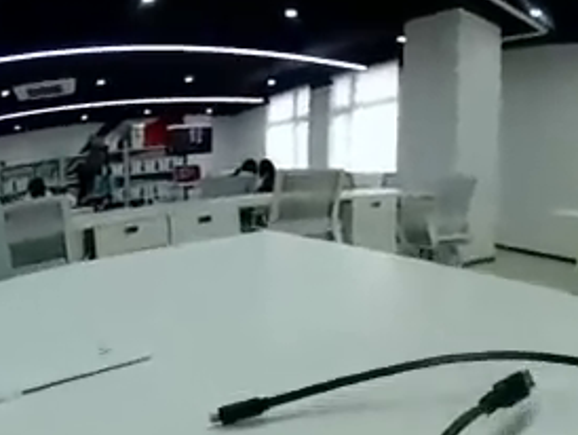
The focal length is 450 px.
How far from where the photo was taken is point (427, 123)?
4250mm

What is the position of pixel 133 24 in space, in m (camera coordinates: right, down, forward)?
(-1.853, -2.244, 4.543)

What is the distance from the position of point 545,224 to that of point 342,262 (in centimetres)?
484.9

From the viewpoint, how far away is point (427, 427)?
219 mm

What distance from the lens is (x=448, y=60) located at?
3.979 metres

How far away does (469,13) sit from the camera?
12.792ft

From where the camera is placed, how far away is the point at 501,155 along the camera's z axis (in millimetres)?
5152

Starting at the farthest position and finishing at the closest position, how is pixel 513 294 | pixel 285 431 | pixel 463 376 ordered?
pixel 513 294 > pixel 463 376 > pixel 285 431

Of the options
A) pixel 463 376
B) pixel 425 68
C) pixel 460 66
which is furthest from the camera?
pixel 425 68

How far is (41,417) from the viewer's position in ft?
0.847

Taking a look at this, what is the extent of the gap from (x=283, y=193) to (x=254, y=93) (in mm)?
4656

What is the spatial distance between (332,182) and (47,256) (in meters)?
1.645

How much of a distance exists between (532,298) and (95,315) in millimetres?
513

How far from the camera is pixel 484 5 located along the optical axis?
12.901 feet

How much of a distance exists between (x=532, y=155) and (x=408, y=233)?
256.3cm

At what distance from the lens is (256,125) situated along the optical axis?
680.0 centimetres

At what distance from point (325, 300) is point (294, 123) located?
6564mm

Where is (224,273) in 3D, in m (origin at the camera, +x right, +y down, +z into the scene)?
(-0.098, 0.080, 0.664)

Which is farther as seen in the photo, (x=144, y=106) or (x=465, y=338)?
(x=144, y=106)

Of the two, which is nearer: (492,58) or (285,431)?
(285,431)

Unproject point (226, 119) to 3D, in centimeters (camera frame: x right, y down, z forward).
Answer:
(-102.9, -157.3, 696.4)

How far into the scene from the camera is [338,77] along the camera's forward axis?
21.764ft

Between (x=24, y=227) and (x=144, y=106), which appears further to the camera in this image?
(x=144, y=106)
